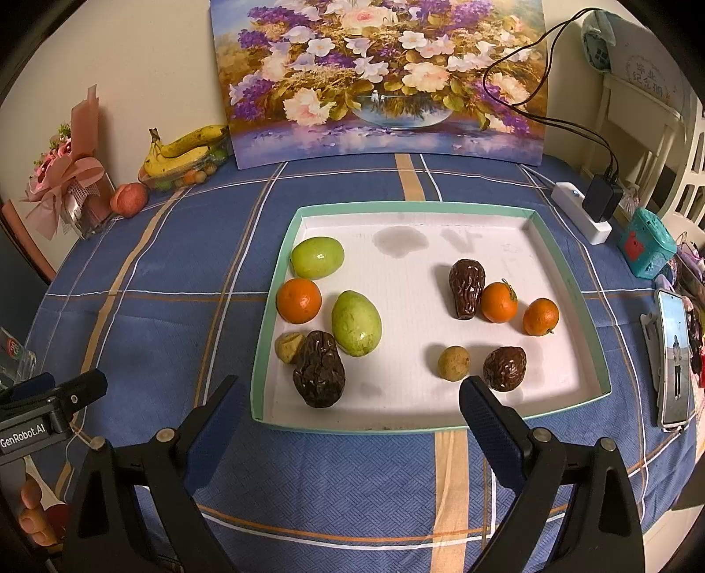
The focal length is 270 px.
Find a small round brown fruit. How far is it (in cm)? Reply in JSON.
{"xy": [454, 362], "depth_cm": 18.1}
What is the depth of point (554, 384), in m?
0.178
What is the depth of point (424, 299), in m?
0.240
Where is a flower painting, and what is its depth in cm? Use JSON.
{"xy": [317, 78], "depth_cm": 32.4}
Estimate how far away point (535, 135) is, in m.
0.342
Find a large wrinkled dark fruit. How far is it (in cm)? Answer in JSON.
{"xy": [319, 373], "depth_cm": 17.9}
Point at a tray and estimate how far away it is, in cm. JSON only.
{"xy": [402, 247], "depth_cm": 27.9}
